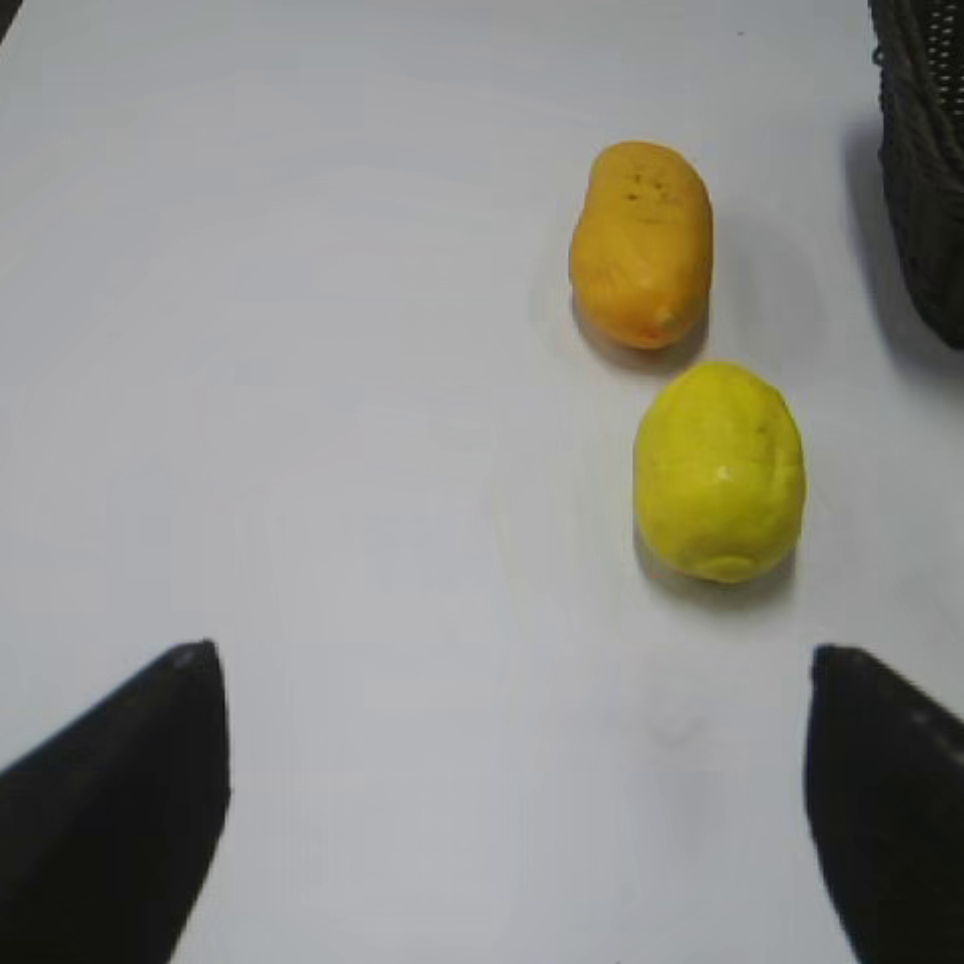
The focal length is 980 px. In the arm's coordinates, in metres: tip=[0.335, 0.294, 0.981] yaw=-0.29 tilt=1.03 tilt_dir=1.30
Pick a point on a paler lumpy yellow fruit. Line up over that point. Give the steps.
Paler lumpy yellow fruit: pixel (717, 472)
Going straight down, the gripper lands: below the image
Offset right in the image ≈ 0.058 m
Offset up in the image ≈ 0.128 m
Image right, in the arm's axes = (cos(yaw), sin(yaw)) = (cos(-0.29), sin(-0.29)) = (0.958, -0.286)
Image up, in the arm's axes = (-sin(yaw), cos(yaw)) = (0.286, 0.958)
Move = offset right × image right + offset up × image up = 0.058 × (0.958, -0.286) + 0.128 × (0.286, 0.958) = (0.092, 0.106) m
New position = tip + move = (0.335, 0.294) + (0.092, 0.106) = (0.427, 0.400) m
Distance to move = √(0.092² + 0.106²) = 0.140 m
Lined up before the move (within 0.02 m)? 0.140 ≥ 0.02, so no
